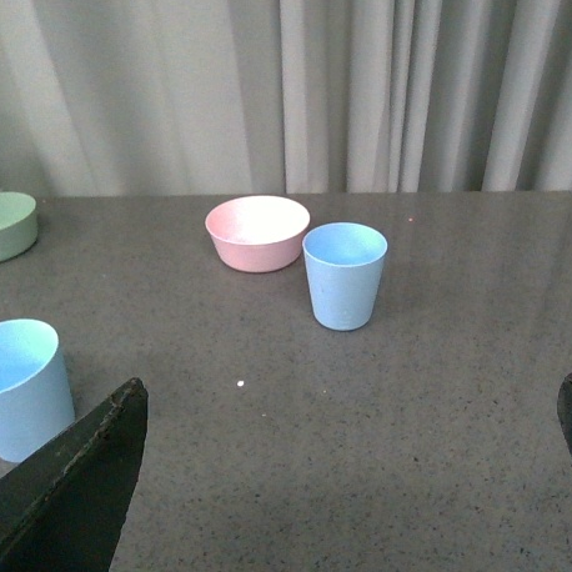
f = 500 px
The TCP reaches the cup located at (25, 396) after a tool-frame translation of 194 millimeters to the left, 159 millimeters down and 164 millimeters forward.
